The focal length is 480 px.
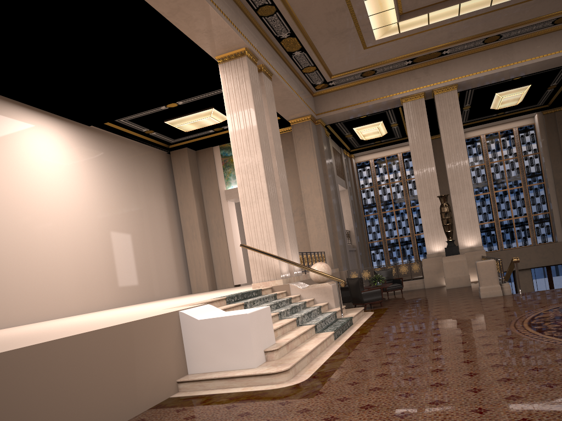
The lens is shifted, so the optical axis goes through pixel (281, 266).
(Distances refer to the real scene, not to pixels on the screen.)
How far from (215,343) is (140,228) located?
10.7m

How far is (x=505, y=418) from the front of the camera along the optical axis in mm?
3333

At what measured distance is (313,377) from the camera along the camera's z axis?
548 cm

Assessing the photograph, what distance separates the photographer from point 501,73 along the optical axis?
15.2m

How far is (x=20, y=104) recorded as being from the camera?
11814 mm

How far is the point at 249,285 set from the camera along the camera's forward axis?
16281mm

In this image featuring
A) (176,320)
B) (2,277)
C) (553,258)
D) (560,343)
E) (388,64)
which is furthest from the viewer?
(553,258)

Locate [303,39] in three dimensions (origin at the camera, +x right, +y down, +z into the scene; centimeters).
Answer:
(58, -597, 1273)

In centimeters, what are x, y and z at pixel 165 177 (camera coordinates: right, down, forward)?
(-426, -327, 1782)

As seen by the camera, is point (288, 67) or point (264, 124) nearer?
point (264, 124)

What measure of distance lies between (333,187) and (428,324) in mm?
10187

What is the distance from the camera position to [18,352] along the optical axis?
12.4ft

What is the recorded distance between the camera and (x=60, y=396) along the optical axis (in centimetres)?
411

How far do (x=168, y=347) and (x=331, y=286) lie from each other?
5273 millimetres

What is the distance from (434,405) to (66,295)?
424 inches

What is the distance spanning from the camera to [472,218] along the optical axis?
15.5m

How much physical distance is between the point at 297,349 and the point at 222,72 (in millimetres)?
7276

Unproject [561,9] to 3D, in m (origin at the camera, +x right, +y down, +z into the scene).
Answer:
(7.83, -7.19, 13.51)

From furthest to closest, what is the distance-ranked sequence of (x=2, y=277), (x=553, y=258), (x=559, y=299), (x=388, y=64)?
(x=553, y=258)
(x=388, y=64)
(x=2, y=277)
(x=559, y=299)

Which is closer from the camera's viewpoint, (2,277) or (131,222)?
(2,277)

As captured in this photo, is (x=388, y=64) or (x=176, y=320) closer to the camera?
(x=176, y=320)

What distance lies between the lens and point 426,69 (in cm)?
1563

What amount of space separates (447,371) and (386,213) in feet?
63.5
